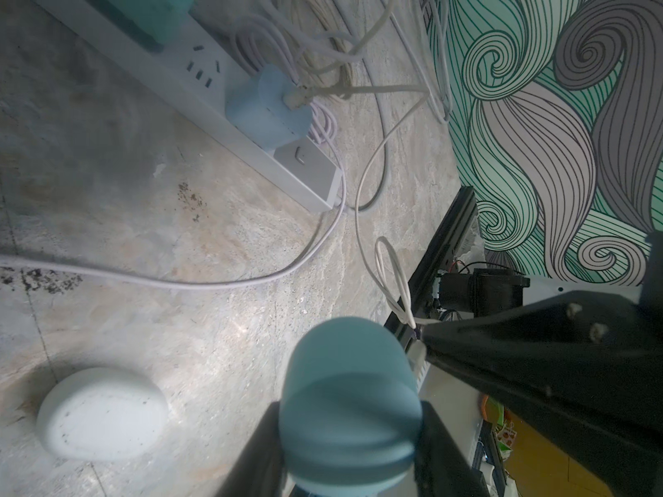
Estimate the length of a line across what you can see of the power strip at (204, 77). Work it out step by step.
True size ≈ 5.1 cm
Endpoints: (179, 111), (224, 51)
Size in pixels = √((224 − 179)² + (111 − 51)²) = 75 px
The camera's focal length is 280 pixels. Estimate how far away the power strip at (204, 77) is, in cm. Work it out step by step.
Depth = focal length × true size / size in pixels = 280 × 5.1 / 75 = 19.0 cm
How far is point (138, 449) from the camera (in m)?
0.16
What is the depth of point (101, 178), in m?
0.17
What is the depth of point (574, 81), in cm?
49.2
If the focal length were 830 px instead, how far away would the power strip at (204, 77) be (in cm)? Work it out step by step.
Depth = focal length × true size / size in pixels = 830 × 5.1 / 75 = 56.4 cm
